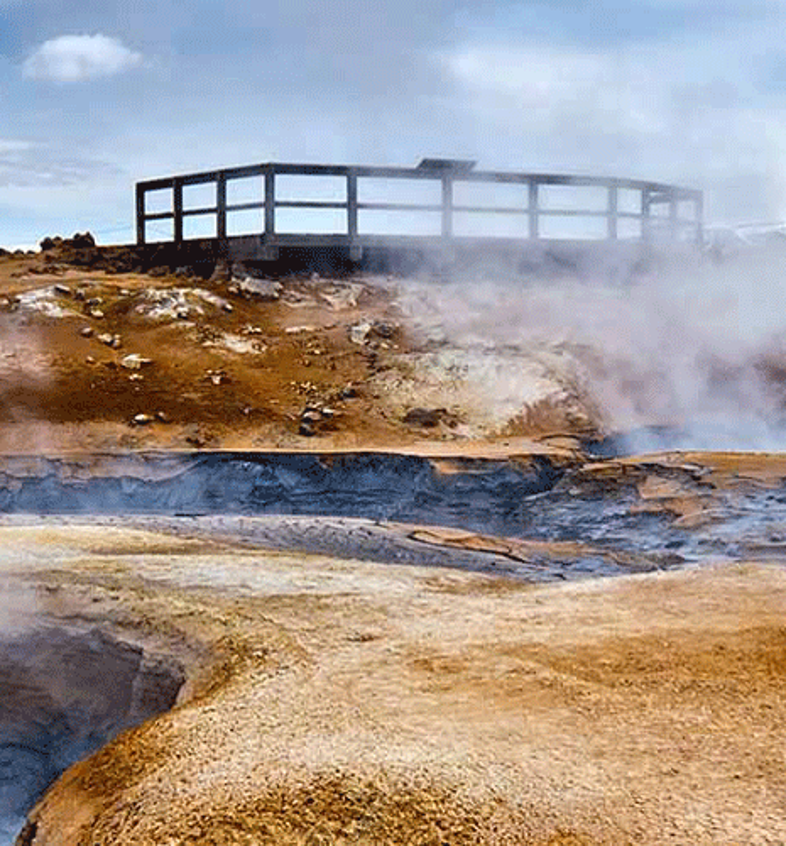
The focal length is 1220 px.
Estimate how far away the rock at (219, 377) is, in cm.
1519.5
